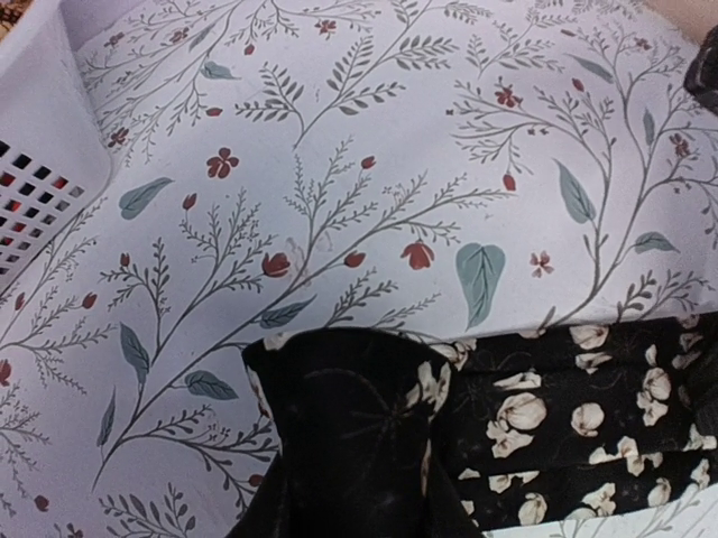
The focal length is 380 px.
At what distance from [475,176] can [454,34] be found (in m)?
0.10

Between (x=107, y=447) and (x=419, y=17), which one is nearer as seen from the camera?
(x=107, y=447)

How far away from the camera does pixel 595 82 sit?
168 mm

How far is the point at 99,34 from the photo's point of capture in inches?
9.37

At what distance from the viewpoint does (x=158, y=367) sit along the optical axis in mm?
139

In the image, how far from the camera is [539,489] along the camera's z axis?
10.4 centimetres

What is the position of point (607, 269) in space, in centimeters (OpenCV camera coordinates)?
(10.4, 0.2, 13.5)

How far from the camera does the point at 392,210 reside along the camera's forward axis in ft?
0.50

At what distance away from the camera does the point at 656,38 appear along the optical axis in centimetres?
18.1

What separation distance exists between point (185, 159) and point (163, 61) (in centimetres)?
9.7

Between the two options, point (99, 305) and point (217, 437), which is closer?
point (217, 437)

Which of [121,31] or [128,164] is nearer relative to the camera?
[128,164]

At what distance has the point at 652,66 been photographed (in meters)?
0.17

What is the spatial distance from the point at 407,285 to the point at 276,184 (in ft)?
0.23

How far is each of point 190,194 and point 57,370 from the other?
0.362 ft

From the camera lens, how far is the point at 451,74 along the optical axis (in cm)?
17.5

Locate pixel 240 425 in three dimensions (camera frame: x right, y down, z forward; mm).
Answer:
(-43, 60, 129)
